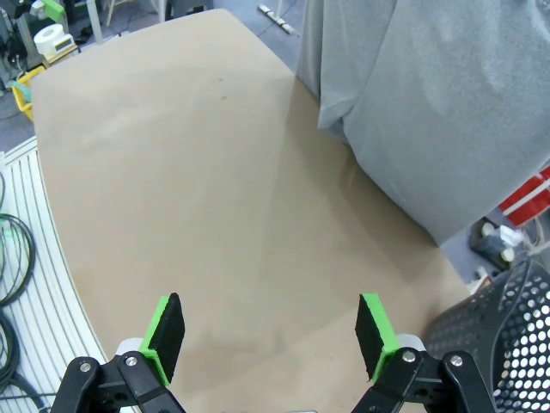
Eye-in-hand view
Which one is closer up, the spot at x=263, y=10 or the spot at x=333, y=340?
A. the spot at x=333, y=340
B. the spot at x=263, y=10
A.
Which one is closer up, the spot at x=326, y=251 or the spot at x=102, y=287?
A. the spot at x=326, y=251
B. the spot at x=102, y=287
B.
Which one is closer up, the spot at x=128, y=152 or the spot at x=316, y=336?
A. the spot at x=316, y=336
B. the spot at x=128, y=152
A.
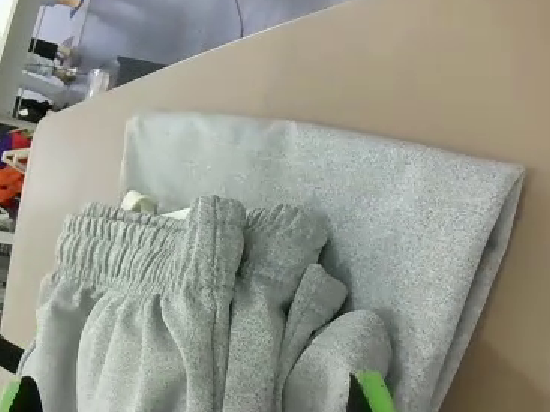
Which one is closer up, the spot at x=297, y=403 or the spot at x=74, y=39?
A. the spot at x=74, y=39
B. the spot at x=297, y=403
B.
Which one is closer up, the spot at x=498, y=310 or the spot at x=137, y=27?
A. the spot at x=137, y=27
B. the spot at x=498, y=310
B.
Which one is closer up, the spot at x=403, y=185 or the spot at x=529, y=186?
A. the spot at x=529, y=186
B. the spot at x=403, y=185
A.
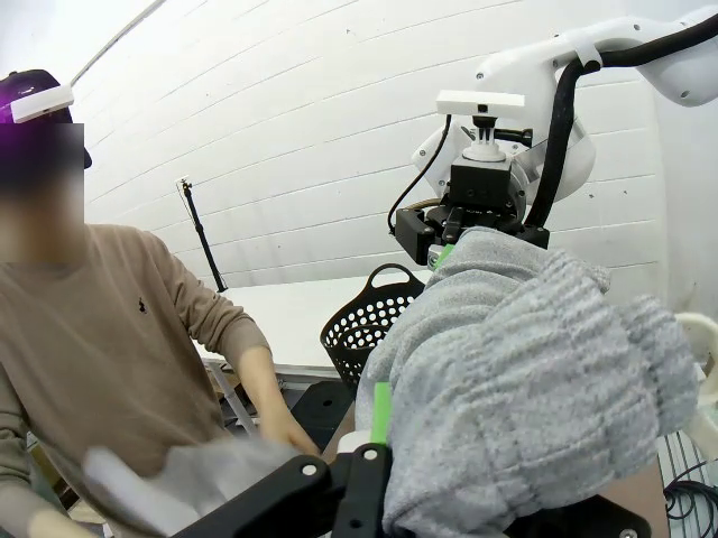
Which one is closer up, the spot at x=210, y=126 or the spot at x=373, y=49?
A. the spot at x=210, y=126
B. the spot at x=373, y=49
B.
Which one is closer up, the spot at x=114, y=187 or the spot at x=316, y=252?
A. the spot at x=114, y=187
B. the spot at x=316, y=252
B.
